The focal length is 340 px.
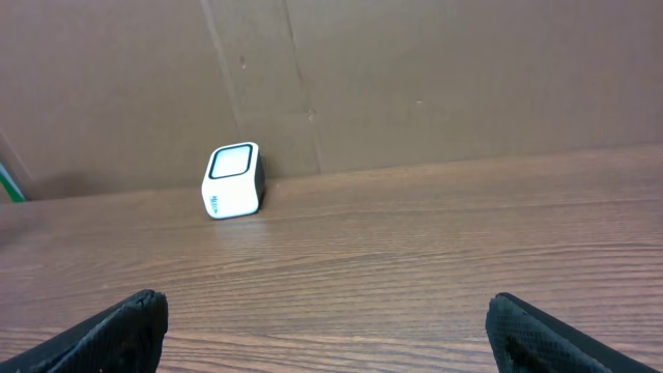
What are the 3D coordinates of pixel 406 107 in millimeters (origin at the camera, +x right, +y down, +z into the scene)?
(136, -136, 585)

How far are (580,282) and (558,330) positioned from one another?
0.320 meters

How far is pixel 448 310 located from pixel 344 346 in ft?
0.339

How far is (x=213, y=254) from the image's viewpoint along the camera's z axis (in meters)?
0.475

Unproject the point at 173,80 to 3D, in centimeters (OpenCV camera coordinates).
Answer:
(-29.7, -20.1, 64.1)

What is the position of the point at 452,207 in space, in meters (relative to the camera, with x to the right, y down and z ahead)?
(0.175, 0.032, 0.474)

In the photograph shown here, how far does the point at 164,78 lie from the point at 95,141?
254mm

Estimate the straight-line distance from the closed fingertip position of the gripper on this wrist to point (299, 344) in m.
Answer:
0.245

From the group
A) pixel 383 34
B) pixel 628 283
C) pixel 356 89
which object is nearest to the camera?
pixel 628 283

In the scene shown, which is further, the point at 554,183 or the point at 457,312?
the point at 554,183

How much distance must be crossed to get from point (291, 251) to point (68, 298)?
301 millimetres

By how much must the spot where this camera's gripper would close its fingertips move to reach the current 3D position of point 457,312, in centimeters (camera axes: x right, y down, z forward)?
(12.0, 8.4, 21.7)

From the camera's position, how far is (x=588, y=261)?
0.338 meters

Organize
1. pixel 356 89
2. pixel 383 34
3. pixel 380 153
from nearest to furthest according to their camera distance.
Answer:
1. pixel 383 34
2. pixel 356 89
3. pixel 380 153

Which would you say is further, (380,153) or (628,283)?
(380,153)

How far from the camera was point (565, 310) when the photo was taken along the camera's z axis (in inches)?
11.51

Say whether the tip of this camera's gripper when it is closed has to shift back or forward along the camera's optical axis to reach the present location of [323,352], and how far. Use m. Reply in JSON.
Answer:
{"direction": "forward", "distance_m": 0.203}

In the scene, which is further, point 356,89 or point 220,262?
point 356,89

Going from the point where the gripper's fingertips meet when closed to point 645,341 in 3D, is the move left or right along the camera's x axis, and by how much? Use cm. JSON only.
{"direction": "right", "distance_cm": 24.4}

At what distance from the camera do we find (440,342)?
0.287 metres

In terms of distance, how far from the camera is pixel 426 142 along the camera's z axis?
23.85 inches

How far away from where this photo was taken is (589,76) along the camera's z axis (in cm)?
51.3

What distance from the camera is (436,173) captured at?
577 mm

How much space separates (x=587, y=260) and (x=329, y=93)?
0.439m

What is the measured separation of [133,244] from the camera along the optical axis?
0.544m

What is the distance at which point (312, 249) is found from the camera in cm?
44.3

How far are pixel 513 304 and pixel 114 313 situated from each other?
95 millimetres
